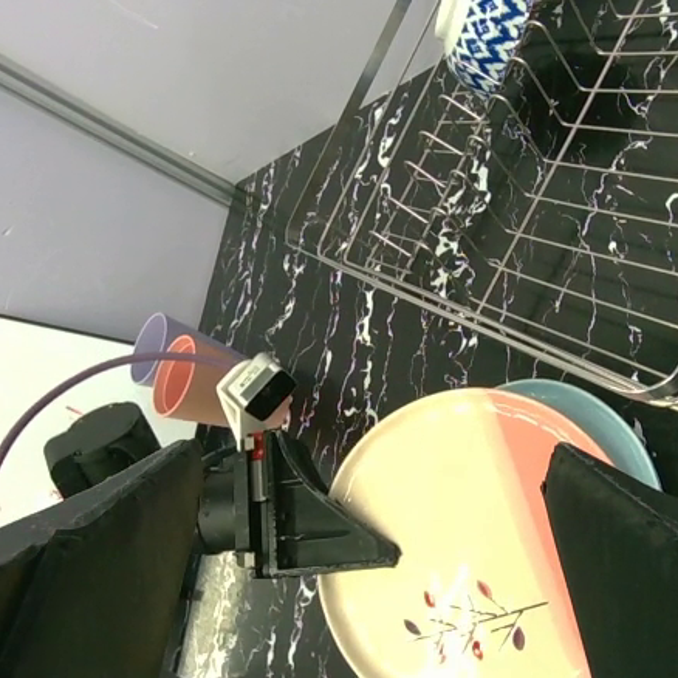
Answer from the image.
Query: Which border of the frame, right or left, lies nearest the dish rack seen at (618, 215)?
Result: right
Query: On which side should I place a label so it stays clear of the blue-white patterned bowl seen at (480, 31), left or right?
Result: left
